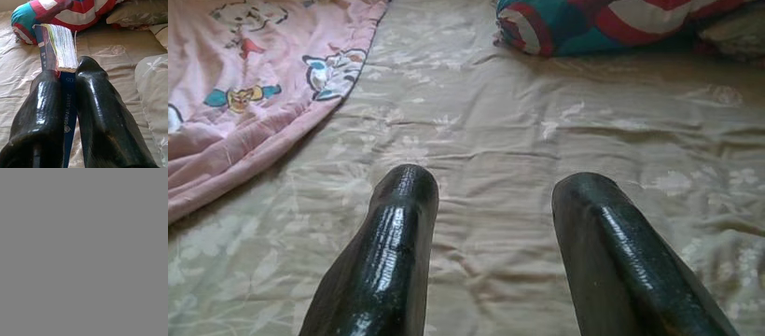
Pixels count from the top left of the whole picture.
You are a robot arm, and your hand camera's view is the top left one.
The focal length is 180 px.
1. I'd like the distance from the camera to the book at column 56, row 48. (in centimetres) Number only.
10.1
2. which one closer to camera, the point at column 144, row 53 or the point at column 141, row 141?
point at column 141, row 141
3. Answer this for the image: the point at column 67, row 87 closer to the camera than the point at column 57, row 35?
Yes.
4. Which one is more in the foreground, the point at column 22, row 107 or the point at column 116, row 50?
point at column 22, row 107
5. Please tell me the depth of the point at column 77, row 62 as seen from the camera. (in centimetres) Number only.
9.3
